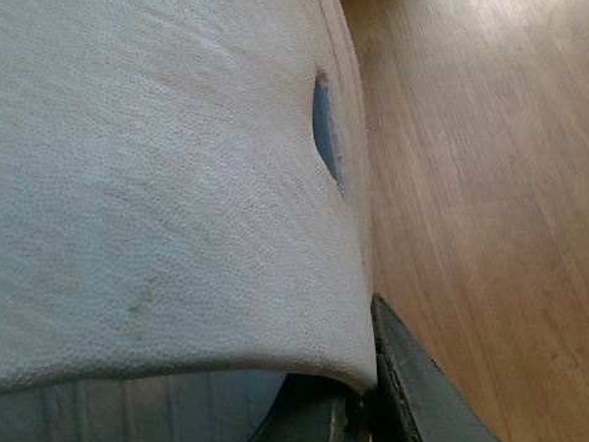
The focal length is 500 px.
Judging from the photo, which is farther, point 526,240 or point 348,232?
point 526,240

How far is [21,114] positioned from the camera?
61 millimetres

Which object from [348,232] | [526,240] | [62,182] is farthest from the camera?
[526,240]

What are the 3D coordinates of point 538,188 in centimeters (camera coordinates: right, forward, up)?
(27.5, 55.0, 3.6)

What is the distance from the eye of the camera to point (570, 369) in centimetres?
46.2

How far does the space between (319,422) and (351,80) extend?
7.1 cm

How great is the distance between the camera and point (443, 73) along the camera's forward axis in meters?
0.633

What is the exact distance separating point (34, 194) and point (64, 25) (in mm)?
24

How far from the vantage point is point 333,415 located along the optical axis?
0.064 metres

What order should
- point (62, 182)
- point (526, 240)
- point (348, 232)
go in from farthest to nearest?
1. point (526, 240)
2. point (348, 232)
3. point (62, 182)

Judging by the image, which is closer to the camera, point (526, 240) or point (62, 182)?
point (62, 182)

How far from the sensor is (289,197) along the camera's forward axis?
0.234 ft

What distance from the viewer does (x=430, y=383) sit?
0.071 meters

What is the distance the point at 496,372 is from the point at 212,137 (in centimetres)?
47.5

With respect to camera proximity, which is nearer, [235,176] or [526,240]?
[235,176]

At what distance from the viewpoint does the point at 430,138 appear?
59.2cm

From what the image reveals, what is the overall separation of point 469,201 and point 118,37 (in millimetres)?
531

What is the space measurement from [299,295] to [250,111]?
1.06 inches

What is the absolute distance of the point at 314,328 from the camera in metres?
0.069

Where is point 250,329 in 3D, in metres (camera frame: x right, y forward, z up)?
(-0.005, 0.062, -0.013)

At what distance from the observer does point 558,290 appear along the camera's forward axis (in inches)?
19.55

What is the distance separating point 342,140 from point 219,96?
27 millimetres

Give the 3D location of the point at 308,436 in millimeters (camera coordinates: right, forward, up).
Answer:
(2, 62, -26)
